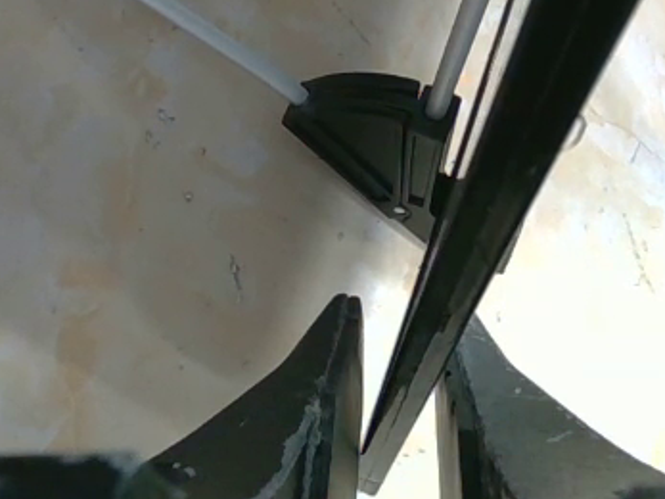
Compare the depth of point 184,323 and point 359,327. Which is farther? point 184,323
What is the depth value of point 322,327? about 5.0 inches
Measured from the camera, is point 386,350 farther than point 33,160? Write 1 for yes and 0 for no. 1
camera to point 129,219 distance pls about 7.2 inches
